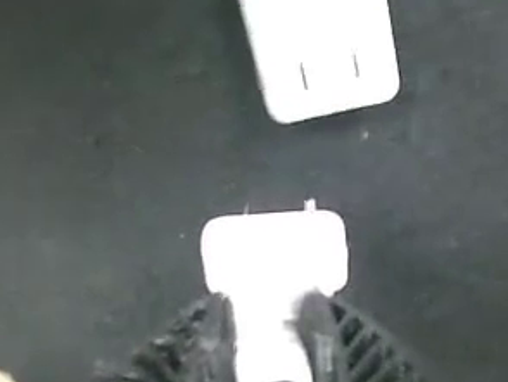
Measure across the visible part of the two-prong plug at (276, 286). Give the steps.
Physical size ~ 3.0 cm
Endpoints: (271, 213), (284, 381)
Size in the image = sqrt((284 - 271)**2 + (381 - 213)**2) = 169 px
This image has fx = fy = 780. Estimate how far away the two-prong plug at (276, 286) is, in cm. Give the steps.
Depth = focal length * physical size / size in the image = 780 * 3.0 / 169 = 13.8 cm
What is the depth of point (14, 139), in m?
0.190
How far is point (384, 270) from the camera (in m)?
0.213
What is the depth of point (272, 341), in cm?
13.3
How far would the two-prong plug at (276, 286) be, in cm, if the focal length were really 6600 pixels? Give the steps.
Depth = focal length * physical size / size in the image = 6600 * 3.0 / 169 = 117.2 cm
